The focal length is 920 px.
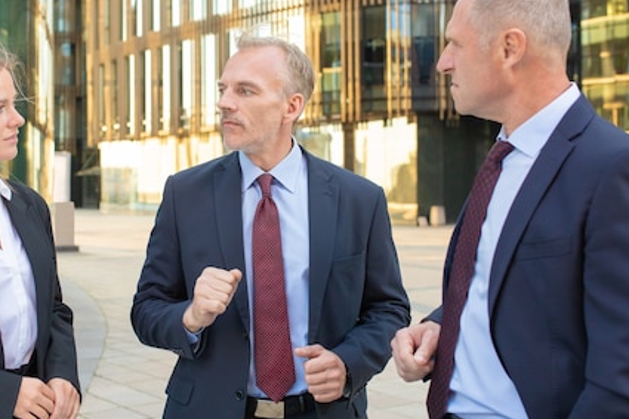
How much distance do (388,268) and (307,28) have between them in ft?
106

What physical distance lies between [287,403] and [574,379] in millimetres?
993

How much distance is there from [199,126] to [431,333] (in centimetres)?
3907

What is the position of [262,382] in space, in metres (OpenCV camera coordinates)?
(-0.15, 0.49, 2.61)

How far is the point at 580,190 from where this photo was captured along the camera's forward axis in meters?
1.85

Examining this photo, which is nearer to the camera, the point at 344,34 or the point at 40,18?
the point at 40,18

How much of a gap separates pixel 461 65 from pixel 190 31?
132 feet

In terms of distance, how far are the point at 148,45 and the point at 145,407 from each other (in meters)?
39.4

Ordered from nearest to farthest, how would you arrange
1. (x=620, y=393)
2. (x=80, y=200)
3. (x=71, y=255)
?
1. (x=620, y=393)
2. (x=71, y=255)
3. (x=80, y=200)

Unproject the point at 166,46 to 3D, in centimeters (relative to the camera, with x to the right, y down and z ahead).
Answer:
(-696, -767, 4285)

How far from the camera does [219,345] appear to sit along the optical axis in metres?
2.63

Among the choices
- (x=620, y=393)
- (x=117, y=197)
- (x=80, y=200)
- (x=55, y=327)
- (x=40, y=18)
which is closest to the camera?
(x=620, y=393)

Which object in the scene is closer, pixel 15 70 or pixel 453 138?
pixel 15 70

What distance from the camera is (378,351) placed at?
2.64 meters

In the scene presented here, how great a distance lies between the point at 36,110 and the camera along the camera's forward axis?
45.7 feet

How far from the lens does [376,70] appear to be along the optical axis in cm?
3299

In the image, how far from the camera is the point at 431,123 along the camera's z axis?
33.9m

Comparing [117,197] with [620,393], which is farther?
[117,197]

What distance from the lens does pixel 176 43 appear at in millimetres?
42134

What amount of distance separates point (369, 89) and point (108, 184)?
21.8m

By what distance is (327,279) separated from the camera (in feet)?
8.81

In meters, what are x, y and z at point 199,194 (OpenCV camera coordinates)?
(-0.35, -0.04, 2.77)

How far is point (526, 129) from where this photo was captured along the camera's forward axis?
2034 mm
